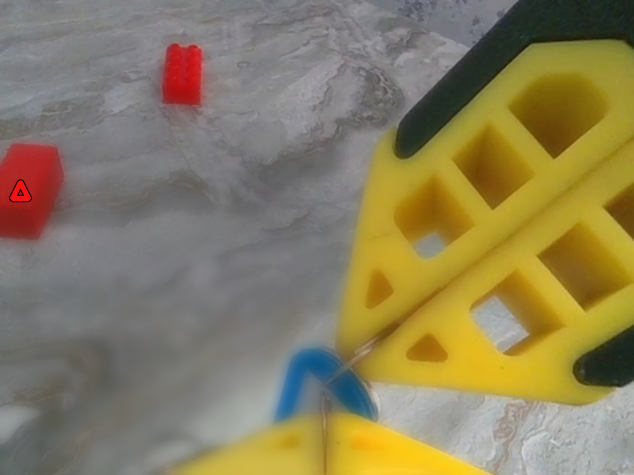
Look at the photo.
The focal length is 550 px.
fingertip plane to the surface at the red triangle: 9.5 inches
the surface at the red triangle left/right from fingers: 7.3 inches to the left
